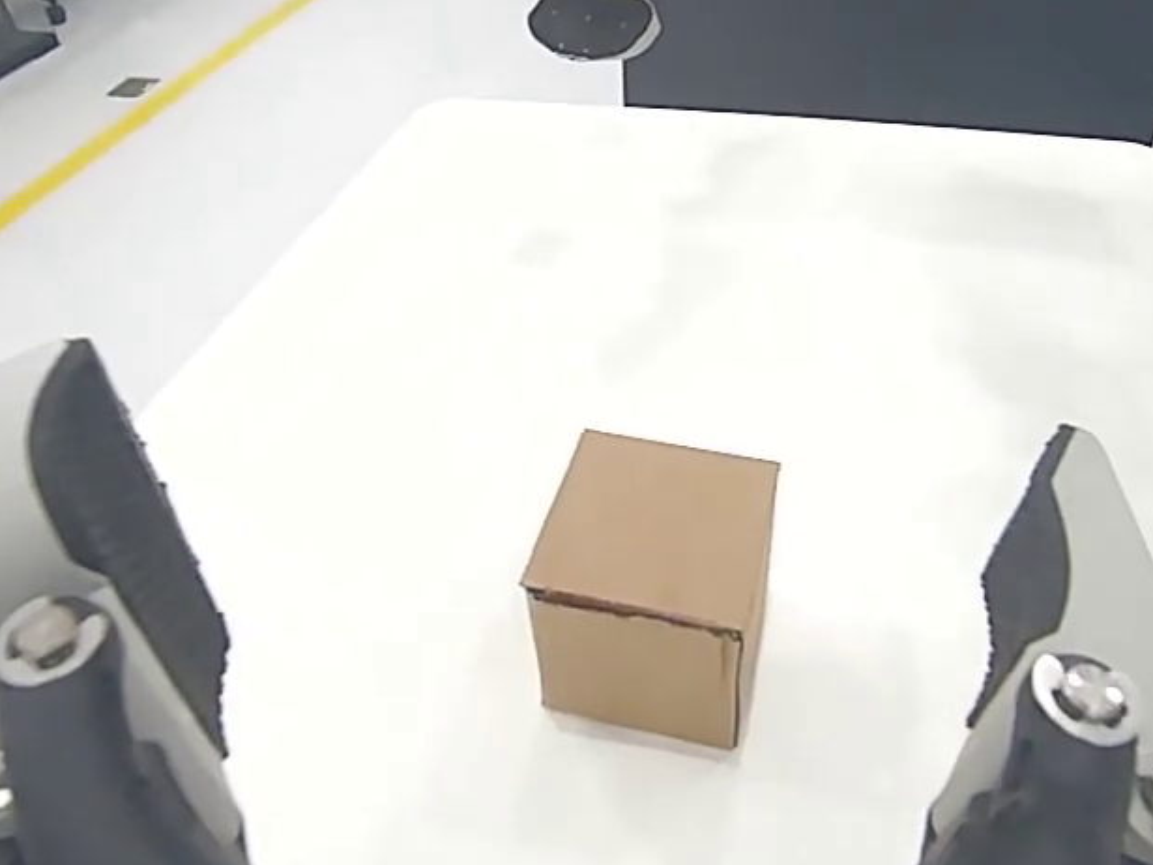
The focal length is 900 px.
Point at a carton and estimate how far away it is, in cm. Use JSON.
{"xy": [652, 579], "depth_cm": 31.4}
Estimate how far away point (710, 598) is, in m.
0.306
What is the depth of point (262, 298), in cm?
60.1
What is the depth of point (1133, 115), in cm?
116.7
